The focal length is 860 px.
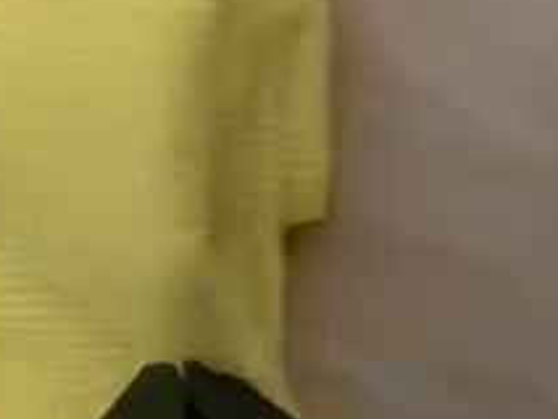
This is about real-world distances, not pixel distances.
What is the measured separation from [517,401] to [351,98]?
0.139ft

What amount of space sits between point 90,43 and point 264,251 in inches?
1.40

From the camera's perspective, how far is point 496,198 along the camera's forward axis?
10.9cm

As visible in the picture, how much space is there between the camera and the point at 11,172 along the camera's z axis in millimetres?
119

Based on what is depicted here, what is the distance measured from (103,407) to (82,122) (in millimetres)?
41

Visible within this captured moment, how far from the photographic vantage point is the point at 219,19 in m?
0.107

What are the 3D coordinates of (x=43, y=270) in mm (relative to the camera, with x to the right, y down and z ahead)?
(-34, 9, 120)

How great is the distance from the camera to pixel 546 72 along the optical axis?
106 millimetres

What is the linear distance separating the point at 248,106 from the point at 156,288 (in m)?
0.026

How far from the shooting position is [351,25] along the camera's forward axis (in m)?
0.113

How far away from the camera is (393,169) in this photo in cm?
11.3

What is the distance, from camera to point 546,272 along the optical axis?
4.25 inches

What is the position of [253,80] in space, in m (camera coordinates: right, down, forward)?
(-0.004, -0.016, 0.111)

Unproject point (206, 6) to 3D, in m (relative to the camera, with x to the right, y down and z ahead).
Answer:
(-0.009, -0.025, 0.106)

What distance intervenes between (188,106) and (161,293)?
0.96 inches

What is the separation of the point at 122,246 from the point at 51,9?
34 millimetres

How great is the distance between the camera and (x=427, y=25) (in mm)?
110

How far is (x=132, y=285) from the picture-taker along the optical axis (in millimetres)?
113
